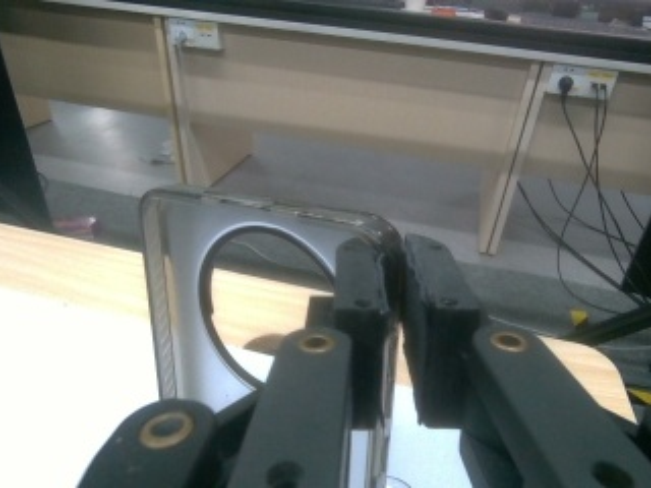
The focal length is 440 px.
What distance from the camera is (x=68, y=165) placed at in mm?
2088

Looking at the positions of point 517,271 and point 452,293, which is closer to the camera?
point 452,293

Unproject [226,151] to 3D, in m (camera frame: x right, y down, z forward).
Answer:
(-0.441, -0.417, 2.021)

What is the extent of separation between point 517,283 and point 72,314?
1399 millimetres

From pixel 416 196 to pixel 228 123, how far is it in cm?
86.6

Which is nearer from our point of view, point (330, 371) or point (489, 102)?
point (330, 371)

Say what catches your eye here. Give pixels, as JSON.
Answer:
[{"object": "grey plate", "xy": [175, 306]}]

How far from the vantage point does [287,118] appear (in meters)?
1.555

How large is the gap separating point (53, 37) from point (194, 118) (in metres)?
0.566

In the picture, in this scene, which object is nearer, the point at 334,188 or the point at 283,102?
the point at 283,102

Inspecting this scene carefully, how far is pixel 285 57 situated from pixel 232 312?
126.3 cm

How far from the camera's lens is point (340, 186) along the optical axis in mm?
2029

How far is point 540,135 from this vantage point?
4.314ft

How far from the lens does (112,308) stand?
355 mm

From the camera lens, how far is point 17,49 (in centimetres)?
171.4

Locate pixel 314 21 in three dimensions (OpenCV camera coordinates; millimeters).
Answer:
(-21, -451, 896)

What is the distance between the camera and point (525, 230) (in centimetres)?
173.0

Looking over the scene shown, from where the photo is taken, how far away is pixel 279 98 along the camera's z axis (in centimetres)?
151.8
